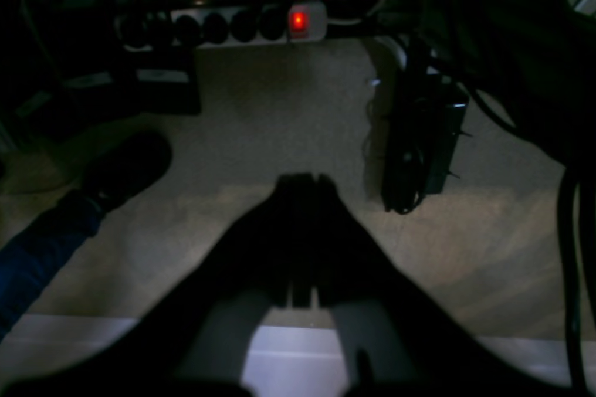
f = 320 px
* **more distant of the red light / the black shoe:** the black shoe
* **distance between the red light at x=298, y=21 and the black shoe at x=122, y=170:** 18.0 inches
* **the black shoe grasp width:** 4.0 inches
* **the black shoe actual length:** 7.6 inches
